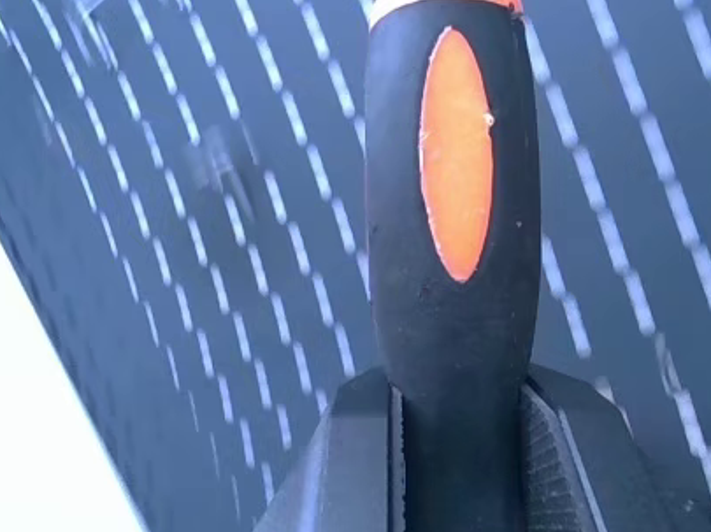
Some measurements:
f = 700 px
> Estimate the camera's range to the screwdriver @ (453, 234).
8.2 centimeters
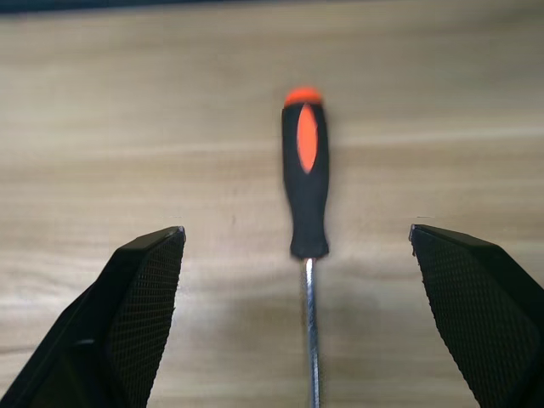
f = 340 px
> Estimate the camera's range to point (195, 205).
18.3 centimeters
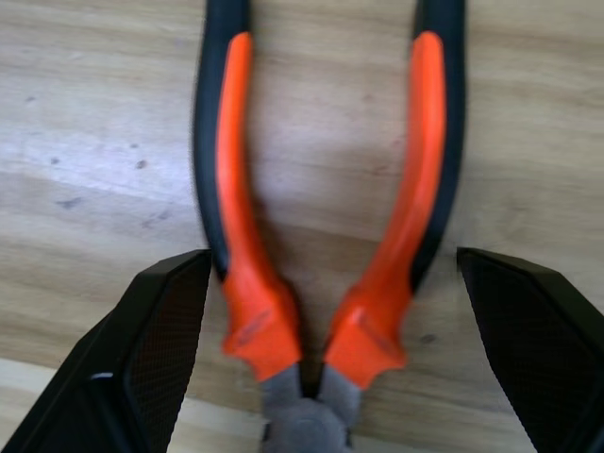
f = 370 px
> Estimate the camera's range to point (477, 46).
9.9 centimeters
